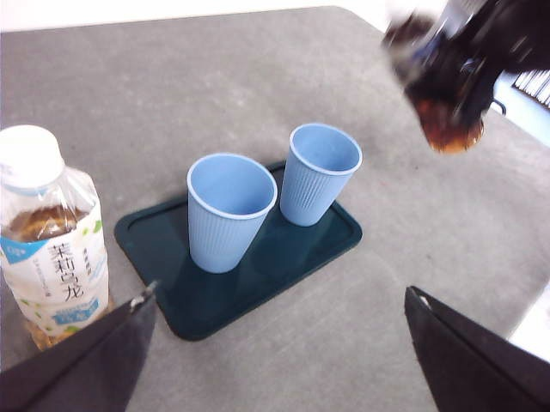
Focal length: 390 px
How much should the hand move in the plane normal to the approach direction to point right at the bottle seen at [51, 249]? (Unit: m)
The gripper should go 0.130 m to the left and 0.028 m down.
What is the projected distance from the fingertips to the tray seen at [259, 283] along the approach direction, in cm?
Something like 26.1 cm.
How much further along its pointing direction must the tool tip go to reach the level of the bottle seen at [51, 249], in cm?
9.2 cm along the approach axis.
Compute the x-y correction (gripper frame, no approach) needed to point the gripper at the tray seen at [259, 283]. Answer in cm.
The sideways and vertical offset from the gripper's axis to the tray seen at [259, 283] is 2.5 cm to the left and 15.5 cm down.
